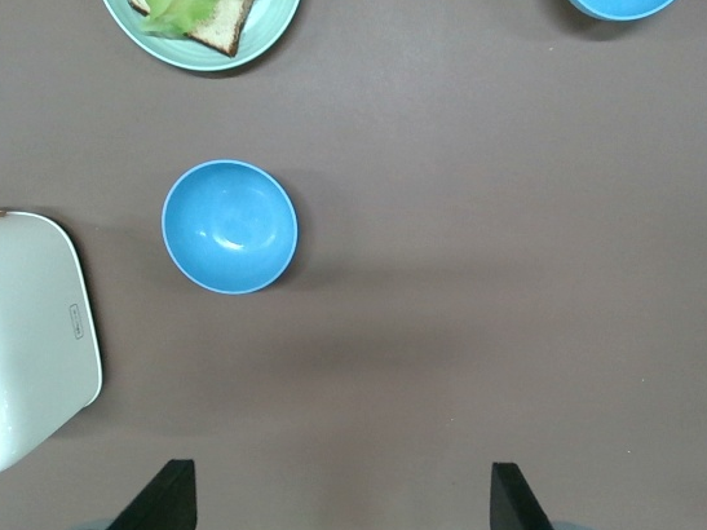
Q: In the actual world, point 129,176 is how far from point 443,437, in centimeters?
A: Approximately 47.3 cm
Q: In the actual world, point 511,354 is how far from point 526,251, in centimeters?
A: Approximately 12.5 cm
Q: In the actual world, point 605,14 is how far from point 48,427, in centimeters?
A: Approximately 66.9 cm
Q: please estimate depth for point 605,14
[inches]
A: Approximately 18.3 in
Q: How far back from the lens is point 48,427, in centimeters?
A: Approximately 50.2 cm
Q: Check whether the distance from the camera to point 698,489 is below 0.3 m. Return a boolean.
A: False
